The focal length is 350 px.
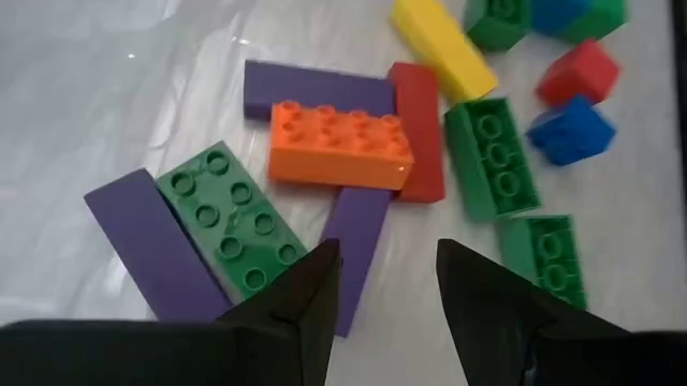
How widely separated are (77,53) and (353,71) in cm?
13.4

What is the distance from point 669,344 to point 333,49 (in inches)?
7.63

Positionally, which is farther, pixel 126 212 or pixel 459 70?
pixel 459 70

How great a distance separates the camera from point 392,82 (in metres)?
0.19

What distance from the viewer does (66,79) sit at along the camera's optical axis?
15.6cm

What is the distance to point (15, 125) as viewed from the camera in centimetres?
14.7

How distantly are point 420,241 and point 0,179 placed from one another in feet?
0.62

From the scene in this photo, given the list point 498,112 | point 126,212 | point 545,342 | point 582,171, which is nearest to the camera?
point 545,342

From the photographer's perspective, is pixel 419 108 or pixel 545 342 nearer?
pixel 545 342

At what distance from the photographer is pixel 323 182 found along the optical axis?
0.532 ft

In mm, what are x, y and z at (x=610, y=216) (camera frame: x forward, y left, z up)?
(226, -174, -13)

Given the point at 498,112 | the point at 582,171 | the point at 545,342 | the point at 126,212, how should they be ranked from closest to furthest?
the point at 545,342, the point at 126,212, the point at 498,112, the point at 582,171

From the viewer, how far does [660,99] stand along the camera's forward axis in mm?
267

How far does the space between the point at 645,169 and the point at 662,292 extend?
8.4 centimetres

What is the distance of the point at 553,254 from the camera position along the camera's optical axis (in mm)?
178

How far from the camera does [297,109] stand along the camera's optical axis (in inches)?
6.01

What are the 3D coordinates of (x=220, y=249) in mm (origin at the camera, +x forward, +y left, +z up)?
(139, 50, -21)

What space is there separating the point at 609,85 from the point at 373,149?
0.16 meters

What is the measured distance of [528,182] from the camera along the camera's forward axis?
18.4cm

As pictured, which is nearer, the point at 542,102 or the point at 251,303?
the point at 251,303

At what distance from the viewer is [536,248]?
0.18 meters

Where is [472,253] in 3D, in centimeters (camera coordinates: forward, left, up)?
(9.1, -3.3, -1.5)

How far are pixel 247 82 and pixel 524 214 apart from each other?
0.567 ft
